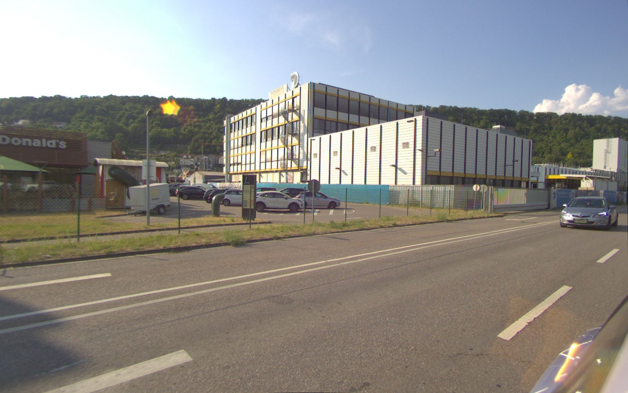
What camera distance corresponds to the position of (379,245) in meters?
9.21

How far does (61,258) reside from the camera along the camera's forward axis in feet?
22.3

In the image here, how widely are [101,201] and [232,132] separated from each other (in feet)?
199

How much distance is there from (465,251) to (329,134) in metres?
40.4

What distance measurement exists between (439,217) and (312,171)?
34319 millimetres

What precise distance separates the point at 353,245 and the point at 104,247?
633cm

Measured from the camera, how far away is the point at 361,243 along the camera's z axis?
9.57m

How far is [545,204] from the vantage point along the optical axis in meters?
33.2

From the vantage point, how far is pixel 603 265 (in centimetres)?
686

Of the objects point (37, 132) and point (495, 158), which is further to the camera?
point (495, 158)

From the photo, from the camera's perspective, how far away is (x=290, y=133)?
55.7 m

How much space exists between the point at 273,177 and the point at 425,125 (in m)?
34.4

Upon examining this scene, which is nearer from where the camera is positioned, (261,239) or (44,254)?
(44,254)

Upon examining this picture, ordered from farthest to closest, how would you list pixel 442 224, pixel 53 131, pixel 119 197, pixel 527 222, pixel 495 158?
pixel 495 158 > pixel 53 131 > pixel 119 197 > pixel 527 222 > pixel 442 224

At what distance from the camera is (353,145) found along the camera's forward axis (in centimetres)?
4307

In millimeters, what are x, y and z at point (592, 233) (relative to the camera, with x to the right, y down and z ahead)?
(10936, 1509, 12548)

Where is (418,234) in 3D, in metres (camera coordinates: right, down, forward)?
(3.84, 1.43, 11.43)

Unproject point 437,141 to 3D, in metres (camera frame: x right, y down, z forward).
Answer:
(14.04, -5.37, 35.62)

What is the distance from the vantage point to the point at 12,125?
25590 millimetres

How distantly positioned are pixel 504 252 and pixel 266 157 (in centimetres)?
5861

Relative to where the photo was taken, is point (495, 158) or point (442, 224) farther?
point (495, 158)

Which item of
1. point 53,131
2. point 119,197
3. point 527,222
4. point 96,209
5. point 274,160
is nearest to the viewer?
point 527,222

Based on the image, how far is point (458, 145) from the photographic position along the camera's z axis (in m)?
37.8
